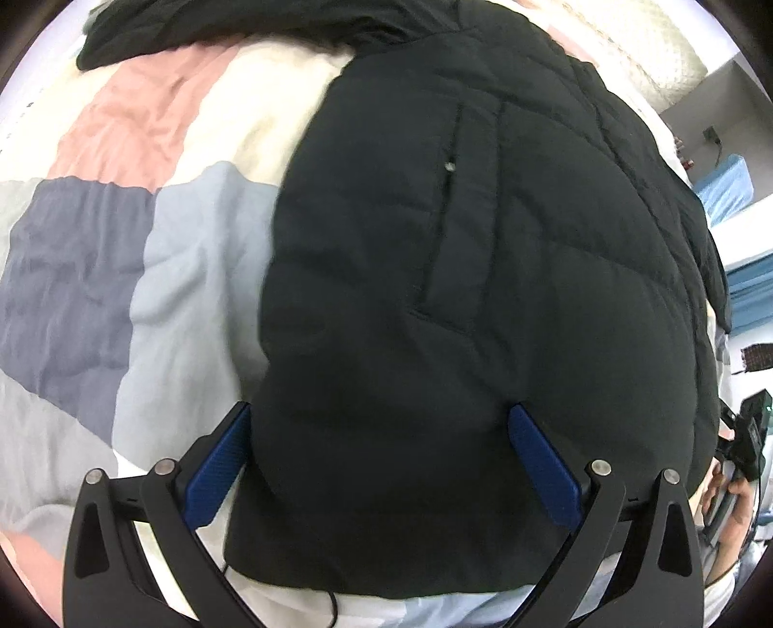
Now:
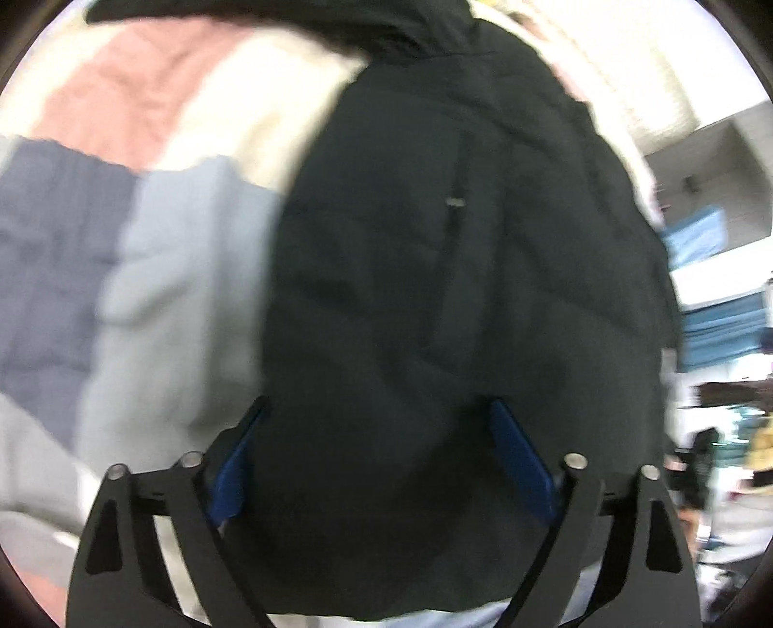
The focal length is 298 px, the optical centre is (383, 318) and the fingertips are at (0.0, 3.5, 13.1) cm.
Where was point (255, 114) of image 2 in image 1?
[250, 121]
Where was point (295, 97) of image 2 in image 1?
[286, 99]
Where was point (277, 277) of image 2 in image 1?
[276, 257]
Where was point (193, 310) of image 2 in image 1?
[209, 297]
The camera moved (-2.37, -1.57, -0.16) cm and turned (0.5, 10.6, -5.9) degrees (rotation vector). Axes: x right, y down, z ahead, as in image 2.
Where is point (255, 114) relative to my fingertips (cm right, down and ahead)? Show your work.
Same point in image 1: (250, 121)
Lens distortion: significant, but it mostly cancels in the depth
With the camera's turn undone = (250, 121) rotated by (-0.5, -10.6, 5.9) degrees = (202, 88)
Disparity in x = 202 - 255 = -53 px
Pixels from centre = 202 - 383 = -181 px
Depth = (focal length * move right - pixels from centre * move ahead) / disparity = (298 * (-2.37) - (-181) * (-0.16)) / (-53) = (-706.26 - 28.96) / (-53) = -735.22 / (-53) = 13.9 cm
Right of the camera ≈ -7.9 cm
Down from the camera ≈ -12.6 cm
Offset = (right, down, depth) - fingertips = (-7.9, -12.6, 13.9) - (0.0, 3.5, 13.1) = (-7.9, -16.1, 0.8) cm
Would closing now pinch that exact spot? no
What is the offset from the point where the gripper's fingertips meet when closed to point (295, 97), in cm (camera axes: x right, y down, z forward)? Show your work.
Same point in image 1: (286, 99)
Lens distortion: significant, but it mostly cancels in the depth
With the camera's turn undone = (286, 99) rotated by (-0.5, -10.6, 5.9) degrees = (247, 74)
Disparity in x = 247 - 295 = -48 px
Pixels from centre = 247 - 383 = -136 px
Depth = (focal length * move right - pixels from centre * move ahead) / disparity = (298 * (-2.37) - (-136) * (-0.16)) / (-48) = (-706.26 - 21.76) / (-48) = -728.02 / (-48) = 15.2 cm
Right of the camera ≈ -5.8 cm
Down from the camera ≈ -14.8 cm
Offset = (right, down, depth) - fingertips = (-5.8, -14.8, 15.2) - (0.0, 3.5, 13.1) = (-5.8, -18.3, 2.1) cm
Would closing now pinch that exact spot? no
